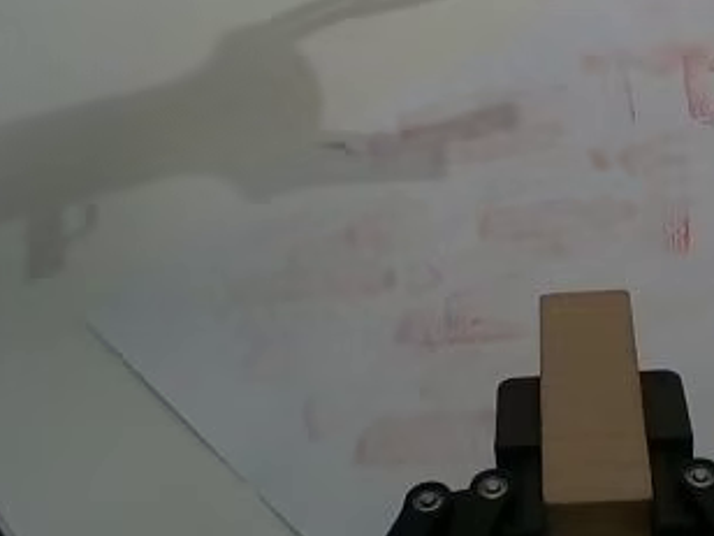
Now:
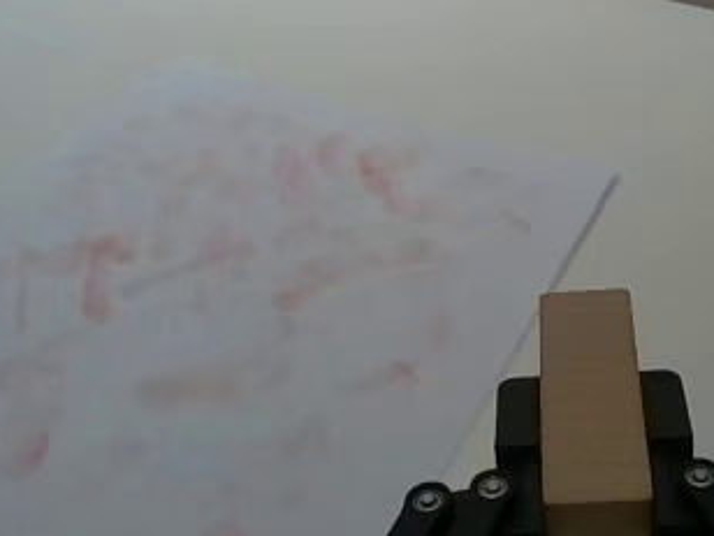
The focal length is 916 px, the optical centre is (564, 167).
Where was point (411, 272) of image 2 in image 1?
out of view
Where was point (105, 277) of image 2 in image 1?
[703, 83]
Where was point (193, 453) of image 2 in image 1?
out of view
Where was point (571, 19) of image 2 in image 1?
out of view
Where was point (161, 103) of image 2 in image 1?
out of view
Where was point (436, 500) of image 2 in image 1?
on the gripper
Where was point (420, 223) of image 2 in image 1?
out of view
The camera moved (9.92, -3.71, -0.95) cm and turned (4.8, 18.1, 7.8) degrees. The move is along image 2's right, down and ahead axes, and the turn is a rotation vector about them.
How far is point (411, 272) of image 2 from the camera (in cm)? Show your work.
In image 1: out of view, so can't triangulate
Depth by eye ~ 30.6 cm
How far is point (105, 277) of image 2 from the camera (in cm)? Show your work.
In image 1: (703, 83)
Lens distortion: small
Corrected for the turn = (703, 83) rotated by (-4.8, -18.1, -7.8) degrees = (404, 162)
Shift in x = 404 - 105 = 299 px
Pixels from centre = 404 - 564 = -160 px
Depth = (focal length * move right - pixels from centre * move ahead) / shift = (916 * 9.92 - (-160) * (-0.95)) / 299 = (9086.72 - 152) / 299 = 8934.72 / 299 = 29.9 cm
